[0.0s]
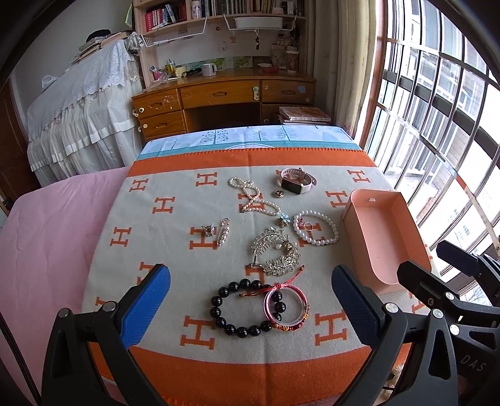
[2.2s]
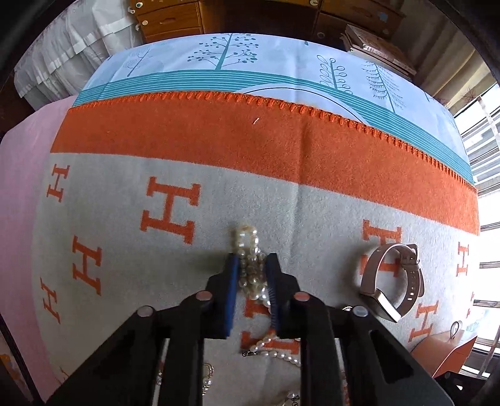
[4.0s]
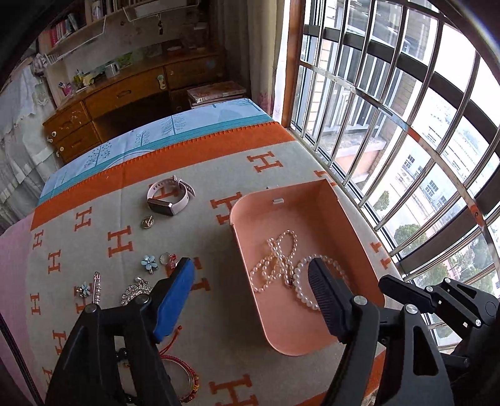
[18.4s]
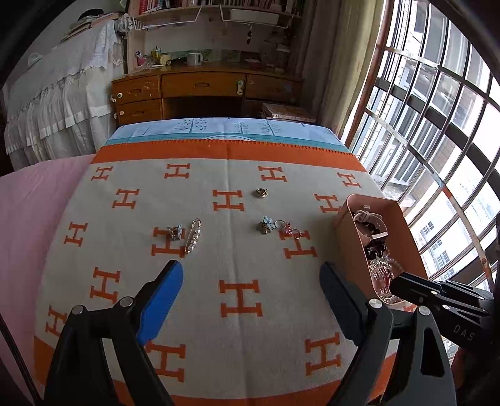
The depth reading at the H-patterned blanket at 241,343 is 16.6 cm.
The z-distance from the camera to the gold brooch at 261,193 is 30.6 cm.
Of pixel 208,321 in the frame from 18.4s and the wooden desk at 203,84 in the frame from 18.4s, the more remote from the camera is the wooden desk at 203,84 in the frame from 18.4s.
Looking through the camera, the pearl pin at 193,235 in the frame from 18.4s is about 24.3 cm away.
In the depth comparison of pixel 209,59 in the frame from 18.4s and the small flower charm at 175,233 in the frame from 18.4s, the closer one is the small flower charm at 175,233 in the frame from 18.4s.
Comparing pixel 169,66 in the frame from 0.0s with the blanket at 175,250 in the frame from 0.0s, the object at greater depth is pixel 169,66 in the frame from 0.0s.
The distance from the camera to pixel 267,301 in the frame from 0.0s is 21.6 cm.
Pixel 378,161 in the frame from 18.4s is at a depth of 74.7 cm.
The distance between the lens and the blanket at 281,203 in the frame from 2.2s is 12.1 cm.
